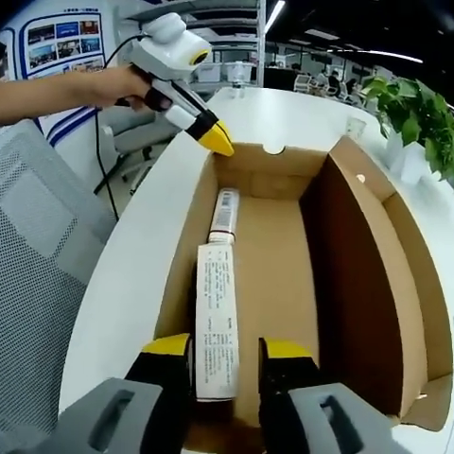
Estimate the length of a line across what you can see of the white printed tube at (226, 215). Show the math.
Real size: about 2.6 cm
Opposite edges: (214, 214), (236, 217)
Size in pixels = sqrt((236 - 214)^2 + (217 - 214)^2) = 22 px
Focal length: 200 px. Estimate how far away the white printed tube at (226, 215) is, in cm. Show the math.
Distance = focal length * real size / size in pixels = 200 * 2.6 / 22 = 23.6 cm
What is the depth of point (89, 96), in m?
0.147
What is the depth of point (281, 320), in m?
0.183
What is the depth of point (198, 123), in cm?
19.2
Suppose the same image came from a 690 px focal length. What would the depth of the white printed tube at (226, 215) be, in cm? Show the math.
Distance = focal length * real size / size in pixels = 690 * 2.6 / 22 = 81.5 cm
